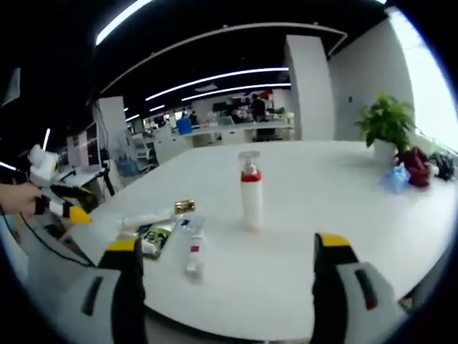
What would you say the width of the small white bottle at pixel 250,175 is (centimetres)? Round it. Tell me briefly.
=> 4 centimetres, roughly.
